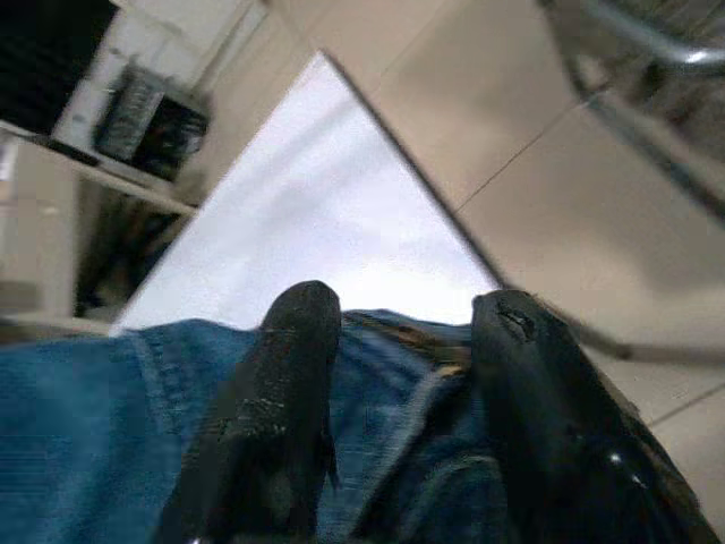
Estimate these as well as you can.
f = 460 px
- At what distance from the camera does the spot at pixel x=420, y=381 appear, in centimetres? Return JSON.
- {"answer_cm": 9.3}
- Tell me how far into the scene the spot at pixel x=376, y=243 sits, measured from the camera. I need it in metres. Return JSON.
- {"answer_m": 0.204}
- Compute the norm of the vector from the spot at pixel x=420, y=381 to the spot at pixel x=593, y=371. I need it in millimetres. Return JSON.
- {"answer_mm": 34}
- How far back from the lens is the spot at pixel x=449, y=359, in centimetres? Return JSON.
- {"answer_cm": 9.5}
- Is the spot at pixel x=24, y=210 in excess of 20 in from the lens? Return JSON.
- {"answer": true}
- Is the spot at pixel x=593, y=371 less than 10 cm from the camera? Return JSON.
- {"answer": true}
